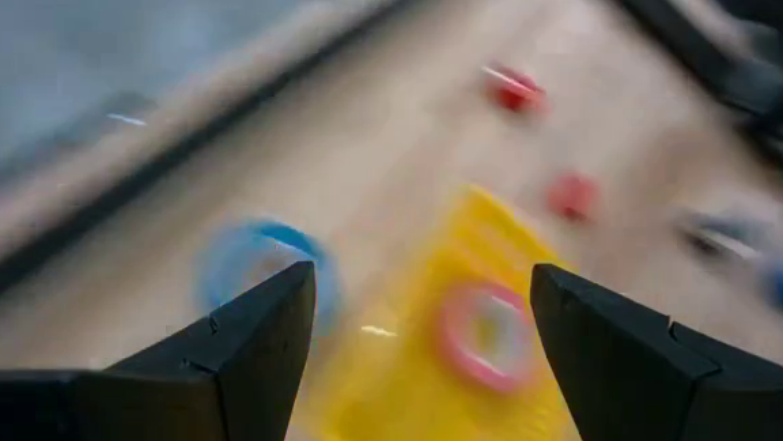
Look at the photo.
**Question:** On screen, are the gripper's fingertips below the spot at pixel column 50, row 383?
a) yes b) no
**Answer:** b) no

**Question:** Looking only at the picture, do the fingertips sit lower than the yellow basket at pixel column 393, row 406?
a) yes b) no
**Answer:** b) no

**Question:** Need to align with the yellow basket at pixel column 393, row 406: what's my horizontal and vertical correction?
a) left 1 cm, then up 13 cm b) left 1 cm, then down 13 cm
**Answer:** b) left 1 cm, then down 13 cm

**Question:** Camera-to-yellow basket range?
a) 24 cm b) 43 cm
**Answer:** a) 24 cm

